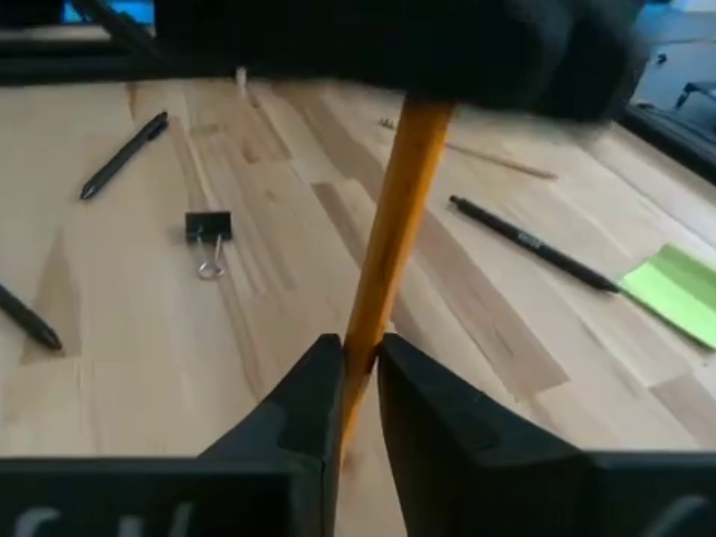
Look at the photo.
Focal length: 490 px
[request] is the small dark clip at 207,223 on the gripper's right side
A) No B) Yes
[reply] A)
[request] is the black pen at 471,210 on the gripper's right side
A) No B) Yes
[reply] B)
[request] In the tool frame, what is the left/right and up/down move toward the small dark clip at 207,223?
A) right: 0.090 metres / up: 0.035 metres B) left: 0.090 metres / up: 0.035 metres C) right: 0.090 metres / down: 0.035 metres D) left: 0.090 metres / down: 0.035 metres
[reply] D)
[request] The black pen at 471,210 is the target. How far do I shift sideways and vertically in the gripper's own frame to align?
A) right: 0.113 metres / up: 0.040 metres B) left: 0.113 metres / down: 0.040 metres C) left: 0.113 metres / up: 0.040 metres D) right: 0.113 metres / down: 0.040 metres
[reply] D)
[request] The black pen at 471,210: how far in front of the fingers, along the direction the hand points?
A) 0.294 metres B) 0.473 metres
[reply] A)
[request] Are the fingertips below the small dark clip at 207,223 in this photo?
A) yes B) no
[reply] A)
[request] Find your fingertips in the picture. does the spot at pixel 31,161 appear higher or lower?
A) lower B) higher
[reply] B)
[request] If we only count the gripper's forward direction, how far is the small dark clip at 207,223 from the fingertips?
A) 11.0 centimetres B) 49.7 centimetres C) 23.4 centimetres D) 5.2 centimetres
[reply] C)
